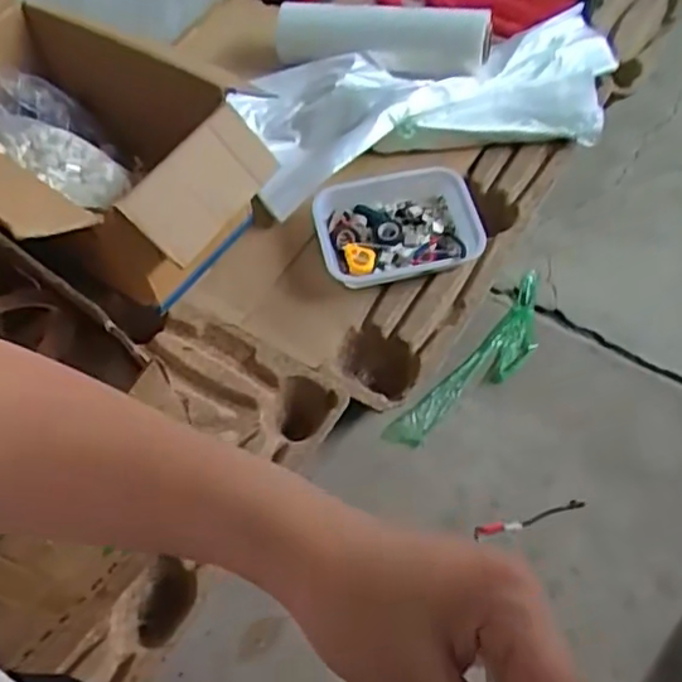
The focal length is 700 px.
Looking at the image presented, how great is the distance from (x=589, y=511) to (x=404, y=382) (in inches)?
16.48

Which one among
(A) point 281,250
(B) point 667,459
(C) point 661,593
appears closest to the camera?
(C) point 661,593

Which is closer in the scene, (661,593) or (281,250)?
(661,593)

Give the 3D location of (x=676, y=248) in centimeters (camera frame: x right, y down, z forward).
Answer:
(78.4, -21.5, 165.2)

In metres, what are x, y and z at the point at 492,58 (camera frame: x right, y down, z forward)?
(0.368, -0.688, 1.717)

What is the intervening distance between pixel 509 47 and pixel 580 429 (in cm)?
95.5

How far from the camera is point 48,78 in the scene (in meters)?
1.43

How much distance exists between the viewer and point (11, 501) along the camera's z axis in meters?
0.32

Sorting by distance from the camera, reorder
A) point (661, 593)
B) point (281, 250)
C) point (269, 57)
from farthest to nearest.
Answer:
point (269, 57)
point (281, 250)
point (661, 593)

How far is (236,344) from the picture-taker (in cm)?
140.2

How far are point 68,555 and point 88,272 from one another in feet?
2.07

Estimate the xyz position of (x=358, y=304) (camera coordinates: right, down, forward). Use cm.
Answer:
(3.6, -7.4, 142.6)

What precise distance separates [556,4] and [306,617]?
197.4 centimetres

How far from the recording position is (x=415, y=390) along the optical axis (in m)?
1.40

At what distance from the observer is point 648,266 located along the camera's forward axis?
5.370 ft

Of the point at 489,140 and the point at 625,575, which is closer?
the point at 625,575

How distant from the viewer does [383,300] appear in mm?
1441

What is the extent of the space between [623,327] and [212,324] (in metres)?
0.89

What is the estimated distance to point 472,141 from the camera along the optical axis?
1588 mm

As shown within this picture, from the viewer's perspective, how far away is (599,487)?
1.36 metres

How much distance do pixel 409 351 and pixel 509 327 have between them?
0.914ft

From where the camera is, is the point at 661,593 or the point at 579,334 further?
the point at 579,334

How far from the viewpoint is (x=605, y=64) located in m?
1.66
